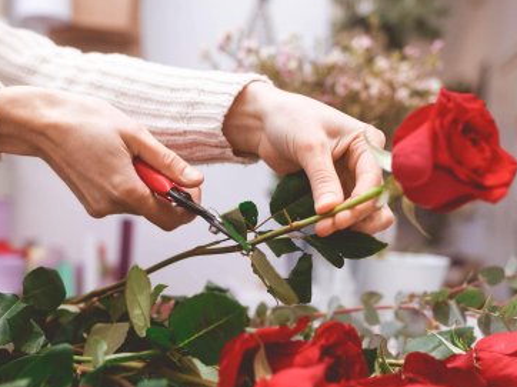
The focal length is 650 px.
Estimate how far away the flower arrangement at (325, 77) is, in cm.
93.1
